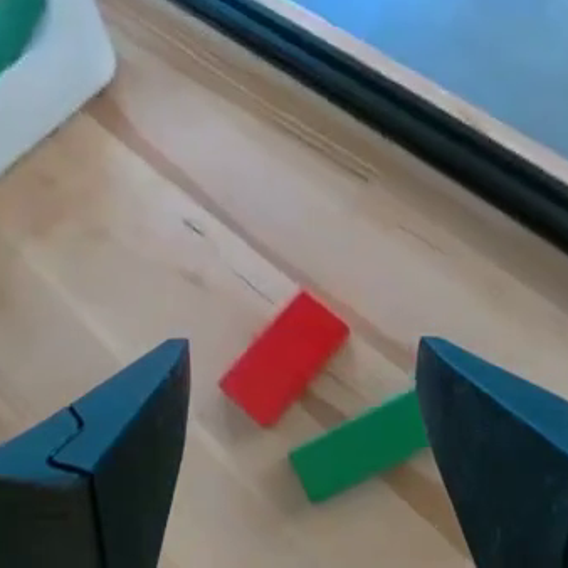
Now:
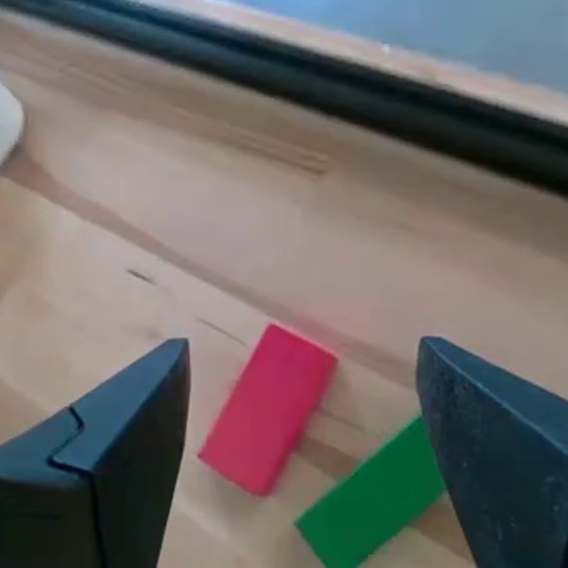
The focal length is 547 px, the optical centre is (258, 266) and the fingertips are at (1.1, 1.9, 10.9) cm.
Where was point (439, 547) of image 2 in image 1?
[402, 502]
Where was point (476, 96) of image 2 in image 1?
[511, 149]
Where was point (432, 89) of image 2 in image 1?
[479, 136]
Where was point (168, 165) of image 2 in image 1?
[235, 139]
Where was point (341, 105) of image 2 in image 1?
[398, 128]
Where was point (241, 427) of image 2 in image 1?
[259, 369]
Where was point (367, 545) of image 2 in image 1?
[343, 483]
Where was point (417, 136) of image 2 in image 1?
[453, 170]
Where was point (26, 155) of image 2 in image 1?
[110, 99]
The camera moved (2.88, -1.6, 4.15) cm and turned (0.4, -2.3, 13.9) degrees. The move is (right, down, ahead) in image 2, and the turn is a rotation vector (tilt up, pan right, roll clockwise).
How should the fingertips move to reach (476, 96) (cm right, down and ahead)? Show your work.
Same point in image 1: (511, 149)
Lens distortion: small
Corrected for the turn = (511, 149) rotated by (-0.4, 2.3, -13.9) degrees = (501, 90)
Shift in x = 501 - 476 = 25 px
Pixels from centre = 501 - 258 = 243 px
Depth = (focal length · move right - pixels from centre · move ahead) / shift = (547 · 2.88 - 243 · 4.15) / 25 = (1575.36 - 1008.45) / 25 = 566.91 / 25 = 22.7 cm
Right of the camera = (x - centre x) · depth / focal length = (476 - 258) · 22.7 / 547 = 9.0 cm
Down from the camera = (y - centre y) · depth / focal length = (96 - 266) · 22.7 / 547 = -7.1 cm
Offset = (right, down, depth) - fingertips = (9.0, -7.1, 22.7) - (1.1, 1.9, 10.9) = (7.9, -9.0, 11.8) cm
Between the fingers? no
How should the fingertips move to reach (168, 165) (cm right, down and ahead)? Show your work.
Same point in image 1: (235, 139)
Lens distortion: small
Corrected for the turn = (235, 139) rotated by (-0.4, 2.3, -13.9) degrees = (228, 150)
Shift in x = 228 - 168 = 60 px
Pixels from centre = 228 - 258 = -30 px
Depth = (focal length · move right - pixels from centre · move ahead) / shift = (547 · 2.88 - (-30) · 4.15) / 60 = (1575.36 - (-124.5)) / 60 = 1699.86 / 60 = 28.3 cm
Right of the camera = (x - centre x) · depth / focal length = (168 - 258) · 28.3 / 547 = -4.7 cm
Down from the camera = (y - centre y) · depth / focal length = (165 - 266) · 28.3 / 547 = -5.2 cm
Offset = (right, down, depth) - fingertips = (-4.7, -5.2, 28.3) - (1.1, 1.9, 10.9) = (-5.8, -7.1, 17.4) cm
Between the fingers? no
